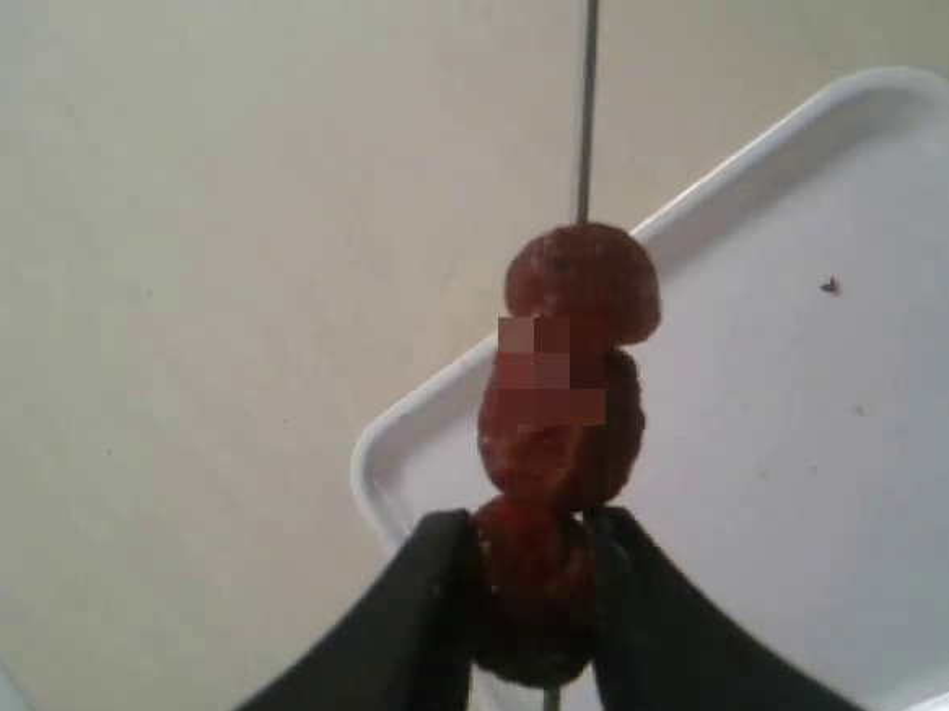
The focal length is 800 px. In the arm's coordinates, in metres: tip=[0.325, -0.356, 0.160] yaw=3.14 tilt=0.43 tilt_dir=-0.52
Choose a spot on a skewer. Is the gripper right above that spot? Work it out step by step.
Skewer: at (586, 96)
Where the gripper would land: (525, 567)
Offset right in the picture ≈ -0.044 m (as if seen from straight overhead; perspective puts the point's pixel right of the landing spot)
Offset up in the picture ≈ 0.097 m
Picture right, in the arm's axes = (cos(yaw), sin(yaw)) = (cos(3.14), sin(3.14)) = (-1.000, 0.002)
Picture up, in the arm's axes = (-sin(yaw), cos(yaw)) = (-0.002, -1.000)
Move = offset right × picture right + offset up × picture up = -0.044 × (-1.000, 0.002) + 0.097 × (-0.002, -1.000) = (0.044, -0.097) m
Target = tip + move = (0.325, -0.356) + (0.044, -0.097) = (0.369, -0.453) m
Length of the move = √(0.044² + (-0.097)²) = 0.107 m
Lined up (within 0.02 m)? 0.107 ≥ 0.02, so no
